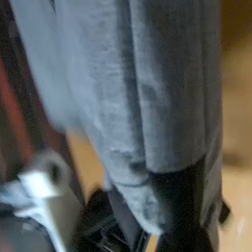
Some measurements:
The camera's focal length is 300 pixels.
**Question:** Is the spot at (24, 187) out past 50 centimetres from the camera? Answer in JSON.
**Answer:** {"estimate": false}

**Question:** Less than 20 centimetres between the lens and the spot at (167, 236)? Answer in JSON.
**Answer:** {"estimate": true}

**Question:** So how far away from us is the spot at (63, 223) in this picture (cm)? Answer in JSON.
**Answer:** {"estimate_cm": 30.3}

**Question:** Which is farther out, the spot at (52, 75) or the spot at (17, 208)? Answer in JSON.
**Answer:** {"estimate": "spot at (52, 75)"}

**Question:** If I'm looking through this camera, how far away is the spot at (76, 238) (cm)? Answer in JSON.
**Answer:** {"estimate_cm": 30.9}

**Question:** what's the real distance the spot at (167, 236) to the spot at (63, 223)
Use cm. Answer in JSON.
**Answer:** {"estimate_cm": 22.8}

